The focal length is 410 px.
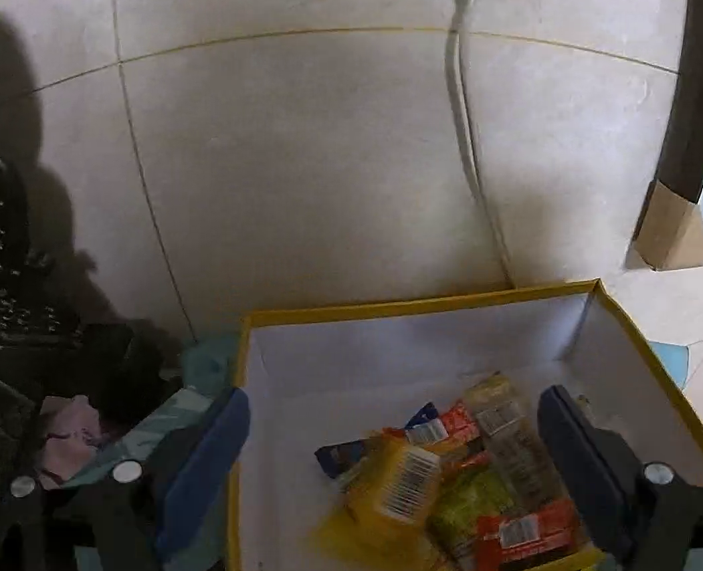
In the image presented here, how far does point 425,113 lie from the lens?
287 millimetres

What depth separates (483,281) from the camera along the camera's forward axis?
1.279 feet

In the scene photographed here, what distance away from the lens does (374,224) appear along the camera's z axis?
0.35 meters

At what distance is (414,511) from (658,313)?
433 millimetres

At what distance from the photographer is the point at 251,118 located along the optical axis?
0.28 metres

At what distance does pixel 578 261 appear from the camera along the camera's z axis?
0.38 m

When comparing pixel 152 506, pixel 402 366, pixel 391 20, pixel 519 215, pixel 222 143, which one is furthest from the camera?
pixel 402 366

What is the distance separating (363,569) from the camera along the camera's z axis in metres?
0.26

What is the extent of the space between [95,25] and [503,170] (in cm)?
35.4

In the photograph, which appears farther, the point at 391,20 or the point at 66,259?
the point at 66,259

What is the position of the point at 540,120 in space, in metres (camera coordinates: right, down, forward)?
(0.151, -0.135, 0.289)

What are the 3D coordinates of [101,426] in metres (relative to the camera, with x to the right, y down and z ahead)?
(-0.277, 0.153, 0.371)

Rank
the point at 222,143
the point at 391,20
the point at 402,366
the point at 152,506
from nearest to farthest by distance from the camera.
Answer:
the point at 152,506, the point at 391,20, the point at 222,143, the point at 402,366

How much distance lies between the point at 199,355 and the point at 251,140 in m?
0.22

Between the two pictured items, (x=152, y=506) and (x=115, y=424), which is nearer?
(x=152, y=506)

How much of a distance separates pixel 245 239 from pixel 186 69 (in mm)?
153

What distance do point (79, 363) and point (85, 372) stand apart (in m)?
0.01

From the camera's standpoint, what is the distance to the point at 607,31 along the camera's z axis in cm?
23.6

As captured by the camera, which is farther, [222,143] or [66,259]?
[66,259]

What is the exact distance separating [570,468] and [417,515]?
213 millimetres

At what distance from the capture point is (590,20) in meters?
0.23

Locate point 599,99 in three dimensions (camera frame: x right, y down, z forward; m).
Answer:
(0.205, -0.158, 0.274)

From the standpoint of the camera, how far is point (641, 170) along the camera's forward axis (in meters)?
0.32
